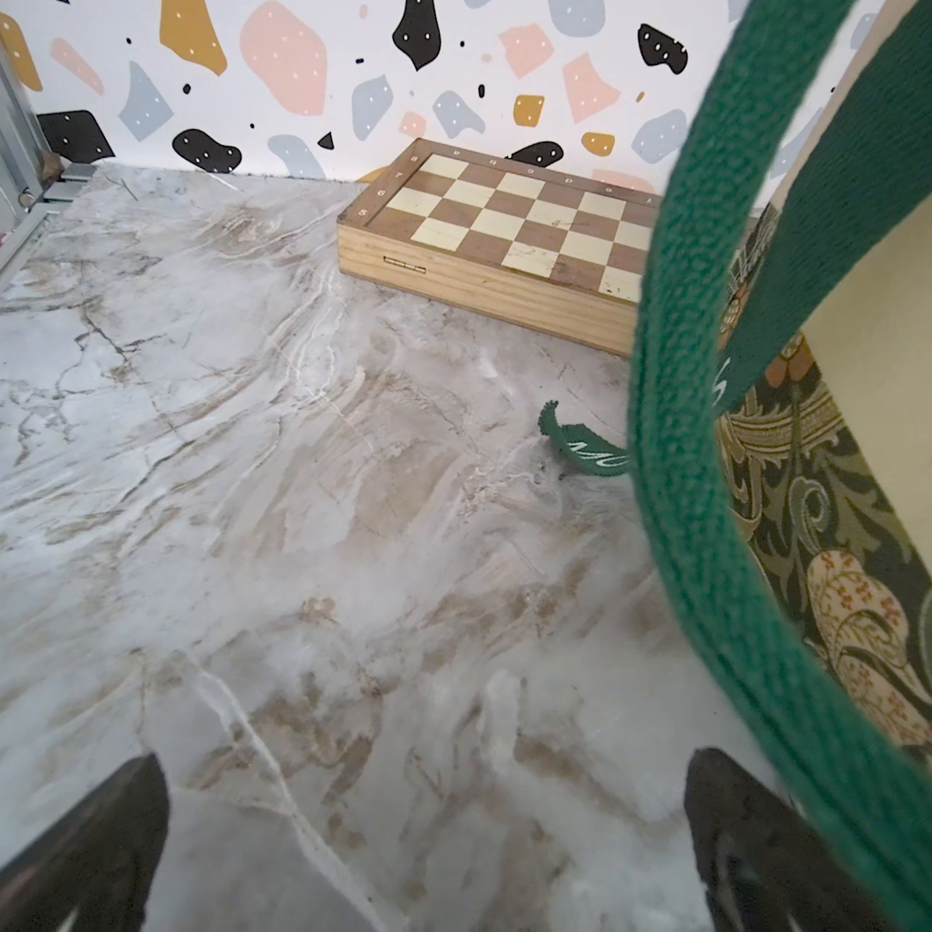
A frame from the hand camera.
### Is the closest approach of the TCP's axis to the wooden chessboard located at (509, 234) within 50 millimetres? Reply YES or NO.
NO.

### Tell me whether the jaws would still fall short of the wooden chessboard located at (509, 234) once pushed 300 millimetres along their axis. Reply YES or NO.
NO.

